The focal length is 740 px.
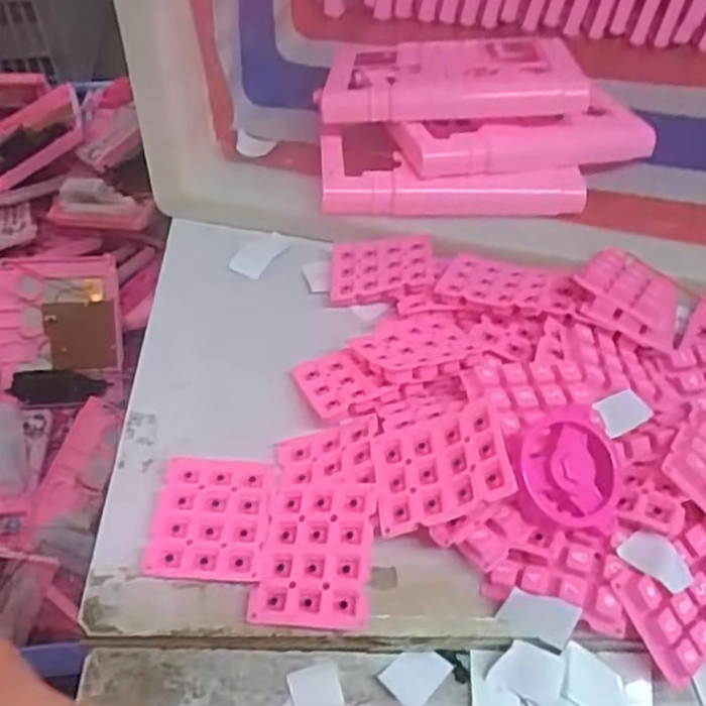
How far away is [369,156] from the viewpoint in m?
0.495

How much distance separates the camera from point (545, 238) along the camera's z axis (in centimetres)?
45.2

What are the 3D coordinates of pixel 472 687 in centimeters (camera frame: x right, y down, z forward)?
(5.0, 13.9, 30.6)

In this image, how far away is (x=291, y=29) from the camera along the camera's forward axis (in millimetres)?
599

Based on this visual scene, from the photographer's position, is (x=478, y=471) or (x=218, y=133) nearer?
(x=478, y=471)

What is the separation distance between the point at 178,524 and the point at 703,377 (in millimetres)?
269

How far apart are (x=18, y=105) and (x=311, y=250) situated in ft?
2.387

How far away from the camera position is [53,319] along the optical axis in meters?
0.808

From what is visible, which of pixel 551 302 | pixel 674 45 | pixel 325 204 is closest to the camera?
pixel 551 302

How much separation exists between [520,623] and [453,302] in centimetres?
17.3

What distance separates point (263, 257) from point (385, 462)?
0.184 m

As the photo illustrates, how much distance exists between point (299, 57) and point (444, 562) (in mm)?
430

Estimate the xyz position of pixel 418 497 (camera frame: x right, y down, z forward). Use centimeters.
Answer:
(2.7, 6.1, 30.9)

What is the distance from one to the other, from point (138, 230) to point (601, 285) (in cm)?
61.9

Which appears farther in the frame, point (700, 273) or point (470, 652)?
point (700, 273)

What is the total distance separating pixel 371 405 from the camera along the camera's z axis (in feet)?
1.185

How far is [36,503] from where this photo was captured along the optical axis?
0.735m

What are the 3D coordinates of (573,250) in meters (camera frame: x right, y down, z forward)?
(0.133, -0.062, 0.445)

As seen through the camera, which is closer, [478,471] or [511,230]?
[478,471]

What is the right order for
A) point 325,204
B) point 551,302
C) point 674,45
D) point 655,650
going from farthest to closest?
point 674,45 → point 325,204 → point 551,302 → point 655,650

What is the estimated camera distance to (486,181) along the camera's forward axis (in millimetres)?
449

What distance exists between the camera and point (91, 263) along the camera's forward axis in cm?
82.1

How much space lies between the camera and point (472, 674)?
309 millimetres
